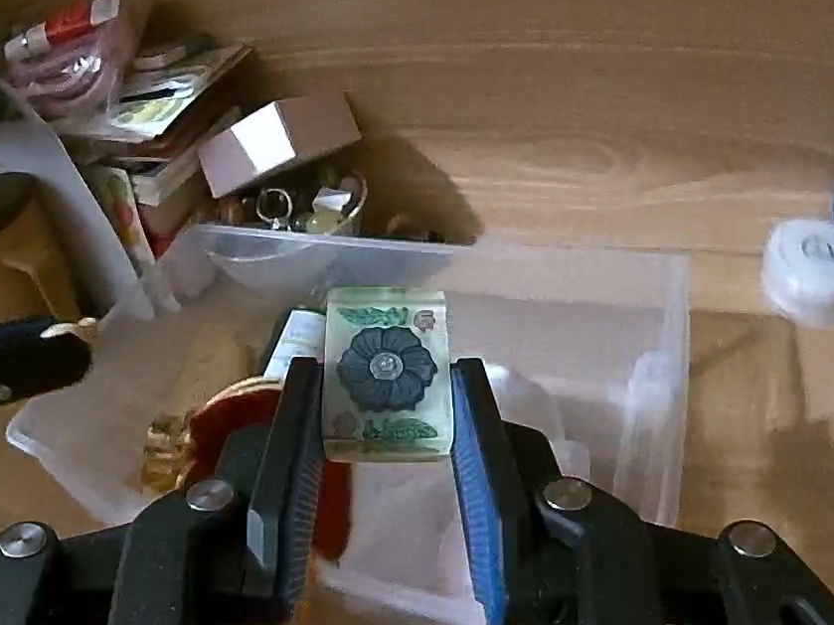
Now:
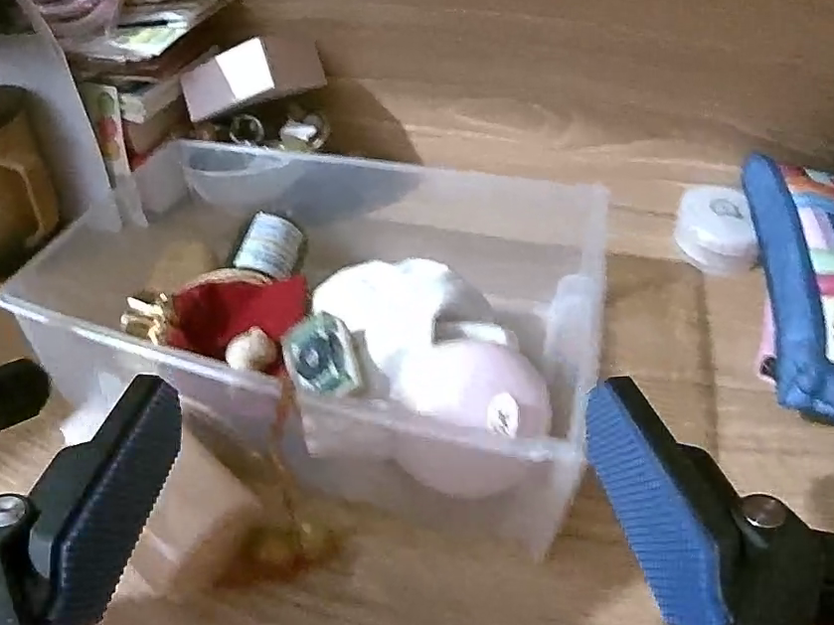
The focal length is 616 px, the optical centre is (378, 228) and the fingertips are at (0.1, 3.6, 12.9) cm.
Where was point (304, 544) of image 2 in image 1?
out of view
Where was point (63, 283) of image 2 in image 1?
[81, 403]
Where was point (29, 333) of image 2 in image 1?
[46, 465]
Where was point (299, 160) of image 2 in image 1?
[328, 244]
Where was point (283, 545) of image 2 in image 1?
out of view
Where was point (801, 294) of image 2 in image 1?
out of view
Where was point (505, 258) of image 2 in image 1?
[571, 335]
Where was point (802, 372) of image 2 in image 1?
out of view
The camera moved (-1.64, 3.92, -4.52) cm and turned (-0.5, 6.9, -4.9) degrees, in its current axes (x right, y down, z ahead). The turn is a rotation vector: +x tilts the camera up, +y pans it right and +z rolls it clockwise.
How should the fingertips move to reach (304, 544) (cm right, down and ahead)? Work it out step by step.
Match in image 1: out of view, so can't triangulate
Depth ≈ 21.0 cm
Right of the camera ≈ -2.8 cm
Down from the camera ≈ 12.0 cm
Offset = (right, down, depth) − fingertips = (-2.8, 12.0, 21.0) − (0.1, 3.6, 12.9) = (-2.9, 8.4, 8.1) cm
Would the fingertips close on that exact spot? no
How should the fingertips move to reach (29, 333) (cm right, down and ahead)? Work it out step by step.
Match in image 1: (46, 465)
Lens distortion: too large to triangulate
Depth ≈ 25.4 cm
Right of the camera ≈ -16.5 cm
Down from the camera ≈ 5.0 cm
Offset = (right, down, depth) − fingertips = (-16.5, 5.0, 25.4) − (0.1, 3.6, 12.9) = (-16.6, 1.4, 12.5) cm
Would the fingertips close on that exact spot? no
